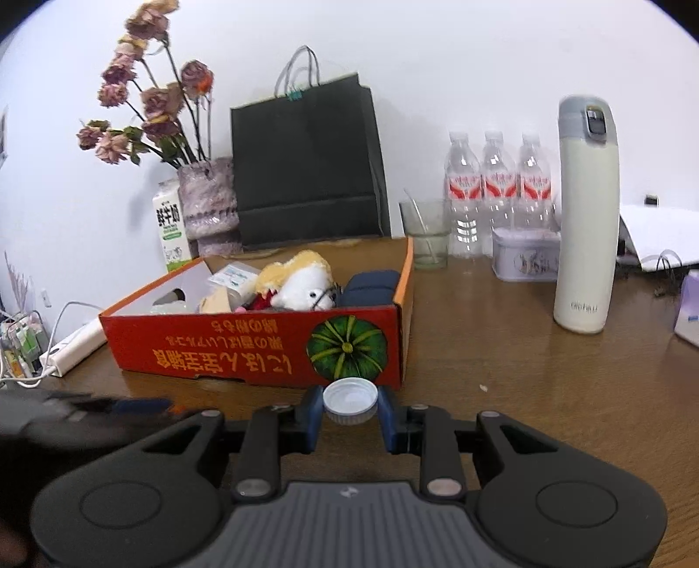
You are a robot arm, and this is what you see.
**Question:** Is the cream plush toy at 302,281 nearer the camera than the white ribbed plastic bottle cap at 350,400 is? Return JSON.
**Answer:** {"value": false}

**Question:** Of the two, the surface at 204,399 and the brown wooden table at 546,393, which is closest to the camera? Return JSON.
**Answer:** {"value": "brown wooden table at 546,393"}

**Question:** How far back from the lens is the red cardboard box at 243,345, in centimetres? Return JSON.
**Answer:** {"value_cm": 24.5}

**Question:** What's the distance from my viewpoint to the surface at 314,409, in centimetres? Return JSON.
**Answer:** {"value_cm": 10.5}

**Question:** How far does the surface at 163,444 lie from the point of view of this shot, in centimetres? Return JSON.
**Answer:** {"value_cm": 7.1}

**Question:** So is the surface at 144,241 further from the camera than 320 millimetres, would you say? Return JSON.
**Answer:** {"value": true}

